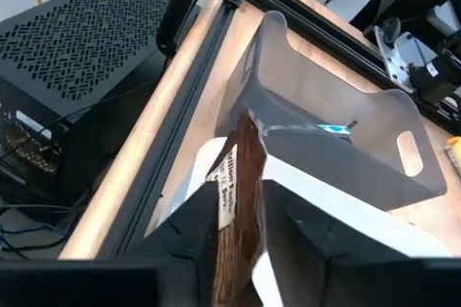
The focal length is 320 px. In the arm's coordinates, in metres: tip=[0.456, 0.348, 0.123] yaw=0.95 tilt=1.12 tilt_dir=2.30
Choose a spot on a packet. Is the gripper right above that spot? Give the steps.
Packet: pixel (240, 201)
Spot straight below the gripper: (234, 193)
Offset right in the image ≈ 0.003 m
Offset up in the image ≈ -0.003 m
Image right, in the arm's axes = (cos(yaw), sin(yaw)) = (cos(0.95), sin(0.95)) = (0.582, 0.813)
Image up, in the arm's axes = (-sin(yaw), cos(yaw)) = (-0.813, 0.582)
Move = offset right × image right + offset up × image up = 0.003 × (0.582, 0.813) + (-0.003) × (-0.813, 0.582) = (0.004, 0.001) m
Target = tip + move = (0.456, 0.348) + (0.004, 0.001) = (0.460, 0.349) m
Length of the move = √(0.004² + 0.001²) = 0.004 m
Lined up (within 0.02 m)? 0.004 < 0.02, so yes
